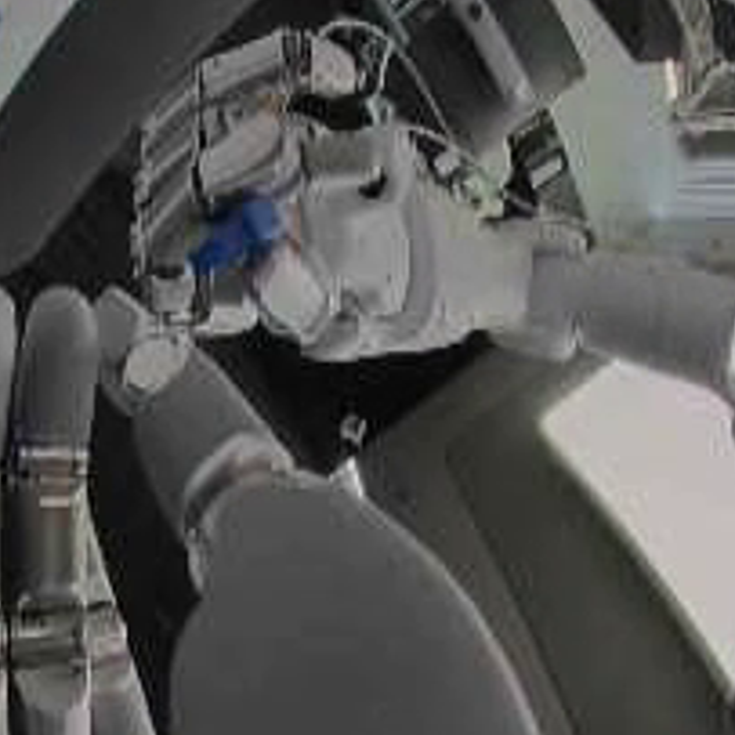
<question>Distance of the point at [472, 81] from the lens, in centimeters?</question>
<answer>around 122.0 centimeters</answer>
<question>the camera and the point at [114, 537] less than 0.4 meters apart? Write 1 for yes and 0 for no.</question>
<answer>0</answer>
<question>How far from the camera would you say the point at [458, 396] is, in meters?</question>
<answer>around 3.133 meters</answer>
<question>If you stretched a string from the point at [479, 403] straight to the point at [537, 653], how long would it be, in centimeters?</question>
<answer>around 135.4 centimeters</answer>
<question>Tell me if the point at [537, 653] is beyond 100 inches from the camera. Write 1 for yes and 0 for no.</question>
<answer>0</answer>
